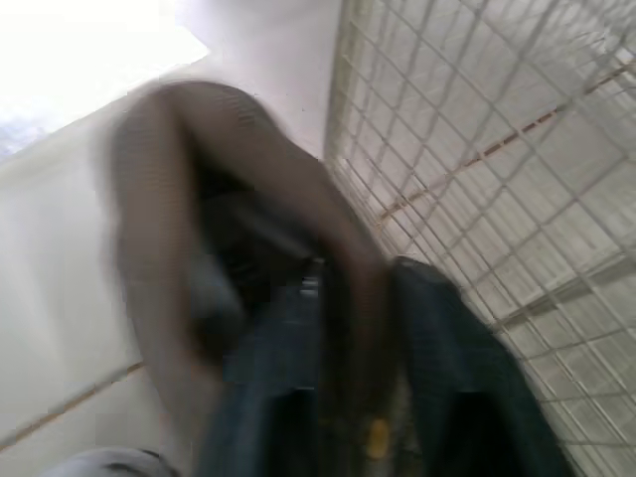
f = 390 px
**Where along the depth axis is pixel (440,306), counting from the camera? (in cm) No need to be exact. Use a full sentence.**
The estimated depth of pixel (440,306) from the camera is 8 centimetres.

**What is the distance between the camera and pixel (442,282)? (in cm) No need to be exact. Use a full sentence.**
Measured from the camera, pixel (442,282) is 8 centimetres away.

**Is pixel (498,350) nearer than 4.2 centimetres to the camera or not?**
no

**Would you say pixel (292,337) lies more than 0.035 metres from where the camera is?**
yes

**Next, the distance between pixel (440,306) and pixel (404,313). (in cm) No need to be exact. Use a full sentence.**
The estimated distance from pixel (404,313) to pixel (440,306) is 1 centimetre.

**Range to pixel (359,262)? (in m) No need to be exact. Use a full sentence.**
The estimated depth of pixel (359,262) from the camera is 0.09 metres.

